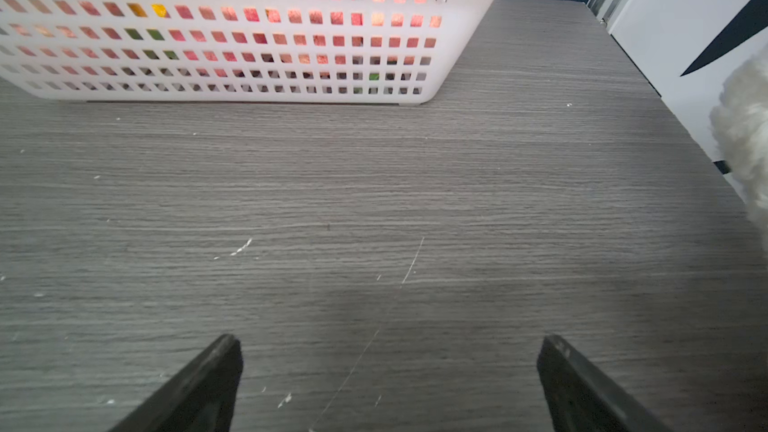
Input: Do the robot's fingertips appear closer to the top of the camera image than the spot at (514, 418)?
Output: Yes.
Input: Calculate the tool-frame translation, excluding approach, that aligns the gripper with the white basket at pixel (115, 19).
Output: You'd move 14.8 centimeters to the left and 8.6 centimeters up.
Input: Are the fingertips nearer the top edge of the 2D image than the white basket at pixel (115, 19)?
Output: No.
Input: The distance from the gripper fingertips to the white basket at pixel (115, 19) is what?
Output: About 20.4 centimeters straight-line.
